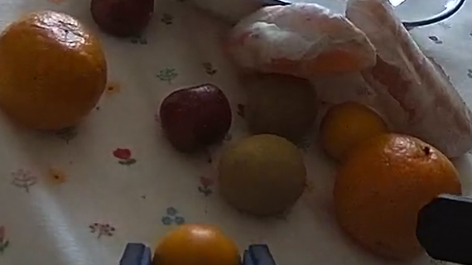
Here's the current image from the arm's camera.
Operator: Is a gripper opening of 4.9 centimeters wide enough to fit around the dark fruit located at (195, 118)? Write 1 for yes and 0 for no.
Robot: 1
Operator: To get the small orange located at (388, 179) to the dark fruit located at (195, 118), which way does it have to go in the frame: down or up?
Robot: up
Operator: Someone wants to drag the dark fruit located at (195, 118) to the small orange located at (388, 179). Do they drag it right or left in the picture?
Robot: right
